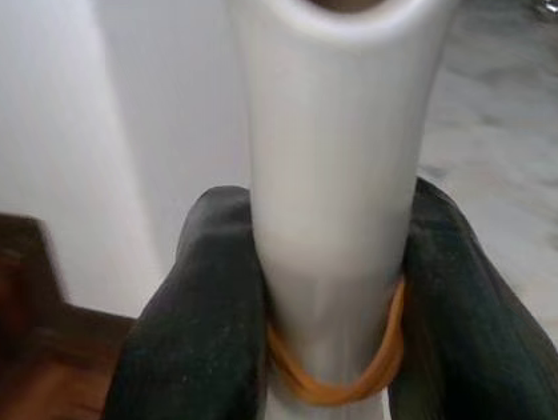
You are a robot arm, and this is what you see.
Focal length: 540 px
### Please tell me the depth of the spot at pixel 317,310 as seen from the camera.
roughly 0.07 metres

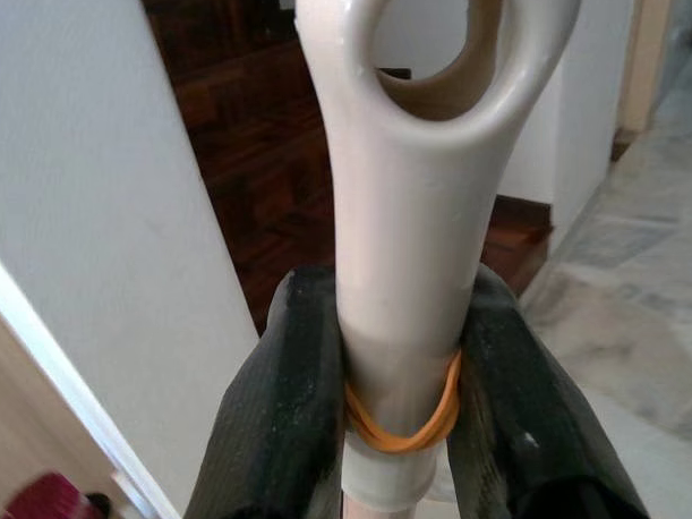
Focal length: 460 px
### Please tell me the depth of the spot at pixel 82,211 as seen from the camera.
roughly 0.32 metres

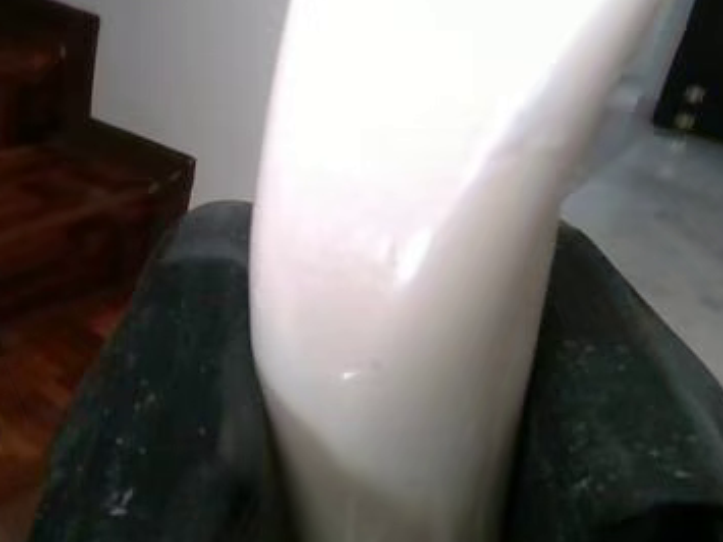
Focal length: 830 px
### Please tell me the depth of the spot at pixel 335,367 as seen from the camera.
roughly 0.06 metres

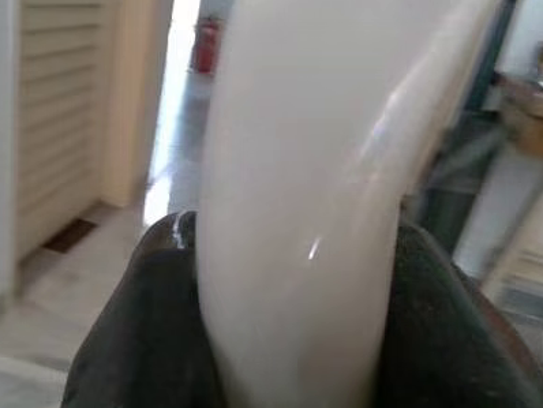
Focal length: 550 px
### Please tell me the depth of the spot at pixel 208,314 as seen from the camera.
roughly 0.06 metres

